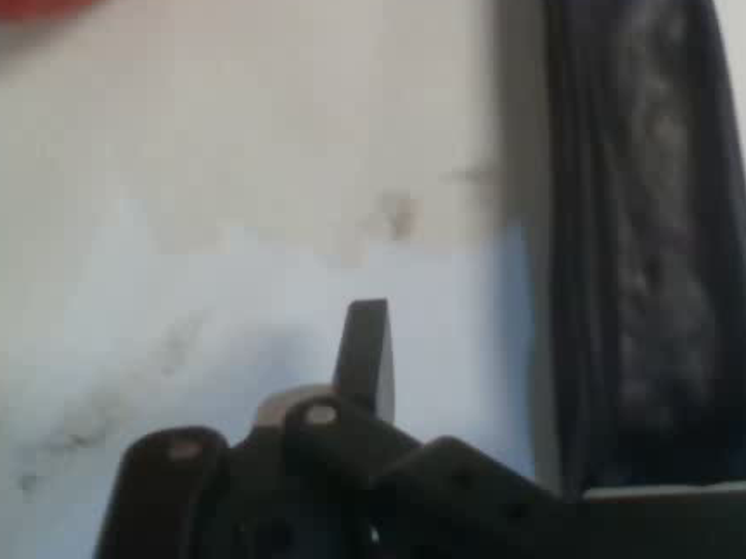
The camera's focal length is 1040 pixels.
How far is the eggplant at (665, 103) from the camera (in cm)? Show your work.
Real size ~ 3.7 cm
Opposite edges: (549, 113), (732, 98)
Size in the image = sqrt((732 - 549)**2 + (113 - 98)**2) = 184 px
Distance from the camera = focal length * real size / size in the image = 1040 * 3.7 / 184 = 20.9 cm
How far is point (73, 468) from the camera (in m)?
0.219
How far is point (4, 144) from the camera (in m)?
0.223
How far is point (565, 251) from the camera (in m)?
0.216
